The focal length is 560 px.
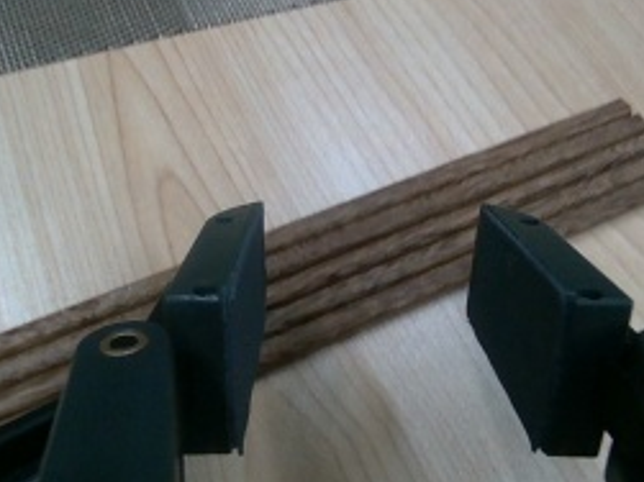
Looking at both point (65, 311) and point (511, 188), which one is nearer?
point (65, 311)

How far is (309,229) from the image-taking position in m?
0.142

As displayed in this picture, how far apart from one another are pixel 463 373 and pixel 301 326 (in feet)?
0.135

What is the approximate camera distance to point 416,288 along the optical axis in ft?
0.456

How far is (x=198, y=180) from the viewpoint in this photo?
0.492 feet

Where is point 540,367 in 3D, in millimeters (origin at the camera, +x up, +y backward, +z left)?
(-18, -79, -31)

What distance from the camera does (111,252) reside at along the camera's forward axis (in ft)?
0.450

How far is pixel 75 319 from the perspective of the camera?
124mm

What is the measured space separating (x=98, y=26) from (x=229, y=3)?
0.042 m

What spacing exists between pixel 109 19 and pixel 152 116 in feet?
0.135

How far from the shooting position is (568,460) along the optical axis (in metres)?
0.131

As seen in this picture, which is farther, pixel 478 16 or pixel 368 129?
pixel 478 16

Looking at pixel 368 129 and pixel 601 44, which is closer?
pixel 368 129

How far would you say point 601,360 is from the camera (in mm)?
74

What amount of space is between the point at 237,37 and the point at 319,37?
0.027m

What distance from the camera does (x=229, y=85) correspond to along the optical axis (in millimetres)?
166

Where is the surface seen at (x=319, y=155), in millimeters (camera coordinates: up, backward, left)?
(25, -159, 1)

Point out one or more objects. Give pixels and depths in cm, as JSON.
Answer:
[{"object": "sticks", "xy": [465, 196], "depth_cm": 15.3}]
